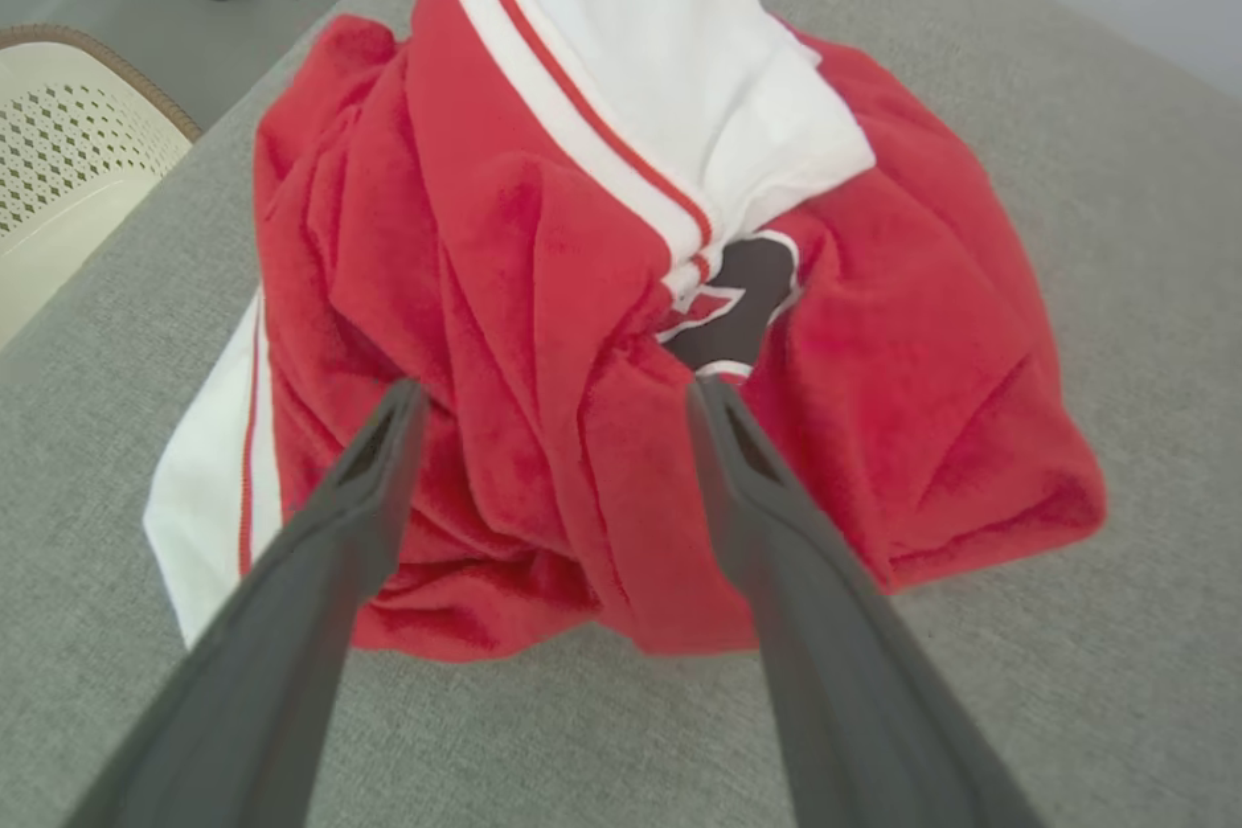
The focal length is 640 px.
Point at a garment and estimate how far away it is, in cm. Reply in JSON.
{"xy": [609, 195], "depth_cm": 14.2}
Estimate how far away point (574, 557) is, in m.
0.135
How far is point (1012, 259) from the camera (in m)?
0.168
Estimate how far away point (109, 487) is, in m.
0.174
